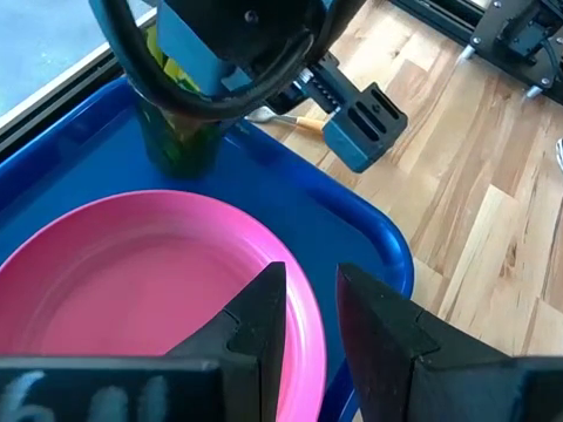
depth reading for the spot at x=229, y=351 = 5.9 centimetres
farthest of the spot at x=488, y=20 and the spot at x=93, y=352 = the spot at x=488, y=20
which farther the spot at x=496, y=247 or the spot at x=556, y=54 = the spot at x=556, y=54
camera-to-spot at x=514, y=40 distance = 51.1 centimetres
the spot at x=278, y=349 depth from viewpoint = 7.9 centimetres
